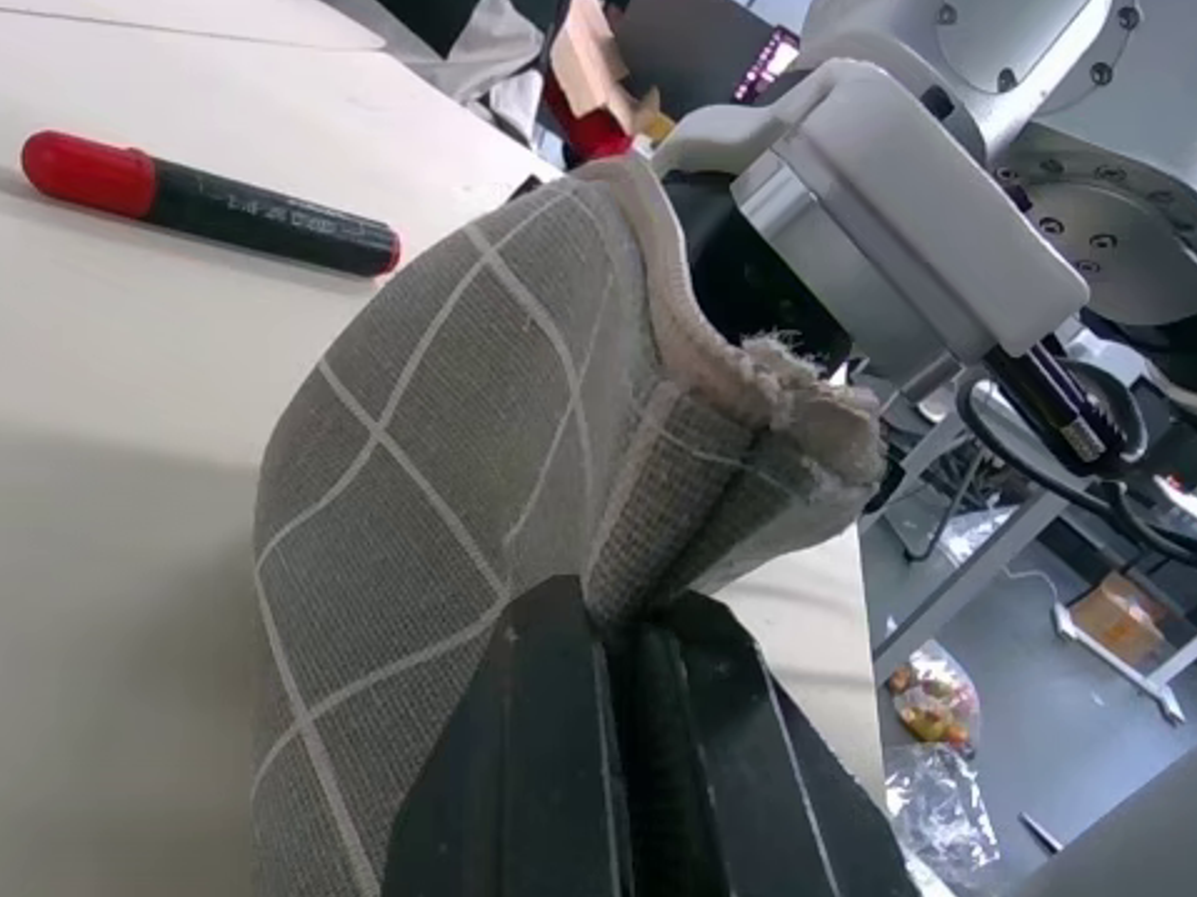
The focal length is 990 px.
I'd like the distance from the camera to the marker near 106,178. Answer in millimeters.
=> 280 millimeters
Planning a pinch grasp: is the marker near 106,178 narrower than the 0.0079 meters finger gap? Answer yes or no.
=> No
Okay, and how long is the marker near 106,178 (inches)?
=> 4.9 inches
